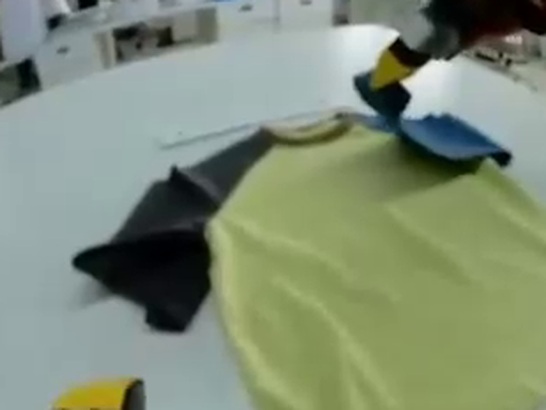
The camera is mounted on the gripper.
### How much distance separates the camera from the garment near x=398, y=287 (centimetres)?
27.2 centimetres

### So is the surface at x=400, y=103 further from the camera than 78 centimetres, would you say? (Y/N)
N

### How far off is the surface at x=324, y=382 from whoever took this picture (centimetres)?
21.8 centimetres

